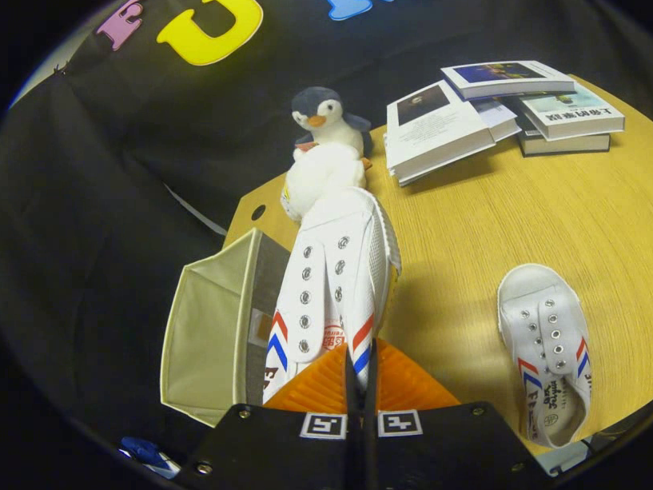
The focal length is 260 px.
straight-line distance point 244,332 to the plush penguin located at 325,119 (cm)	44.8
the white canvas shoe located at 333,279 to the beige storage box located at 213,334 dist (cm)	33.2
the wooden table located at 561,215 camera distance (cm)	23.1
